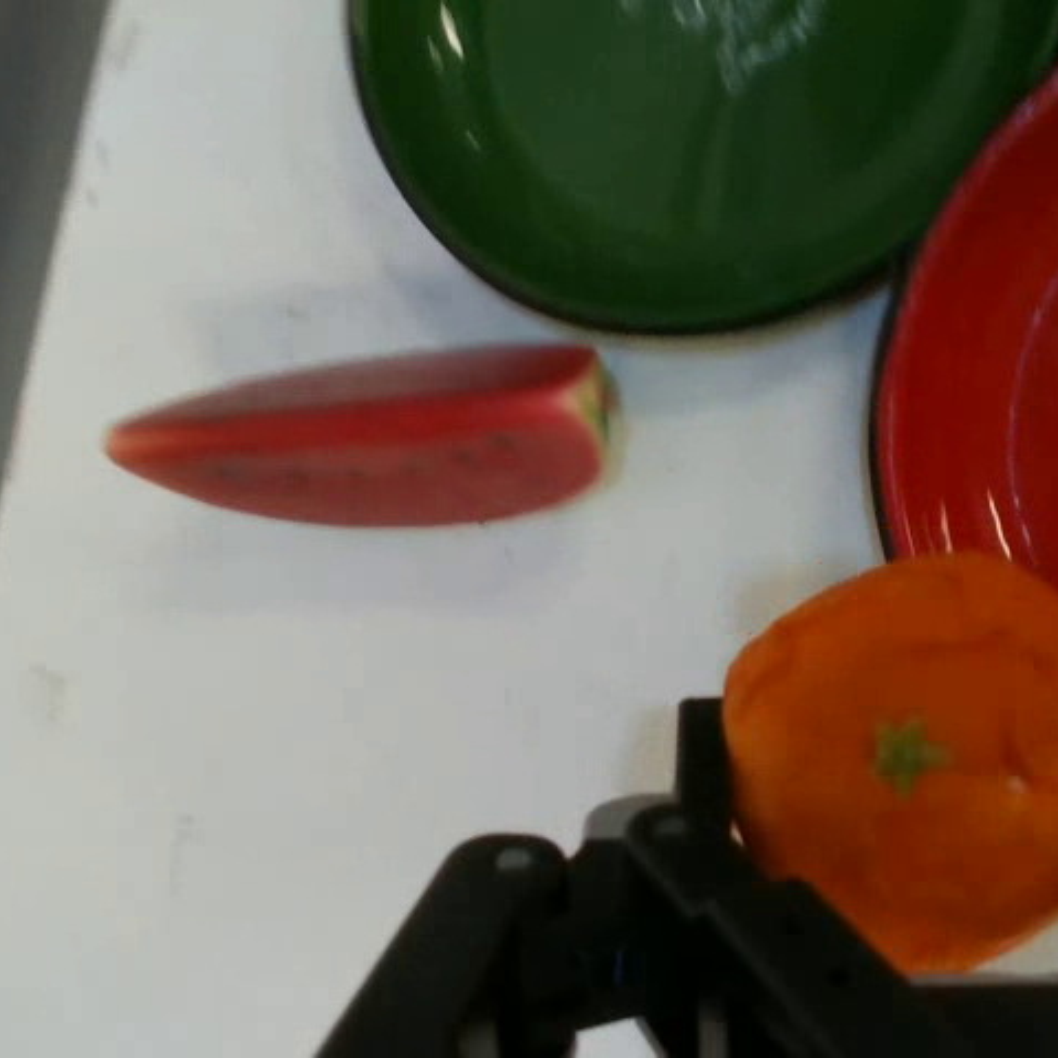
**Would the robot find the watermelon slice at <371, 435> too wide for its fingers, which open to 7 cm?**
Nope

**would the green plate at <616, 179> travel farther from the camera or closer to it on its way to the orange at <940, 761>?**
Closer

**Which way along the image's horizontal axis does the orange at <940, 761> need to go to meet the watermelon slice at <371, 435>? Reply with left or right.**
Left

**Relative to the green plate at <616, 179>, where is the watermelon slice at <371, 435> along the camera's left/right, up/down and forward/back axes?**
Left by 6.4 cm, down by 8.3 cm and back by 5.0 cm

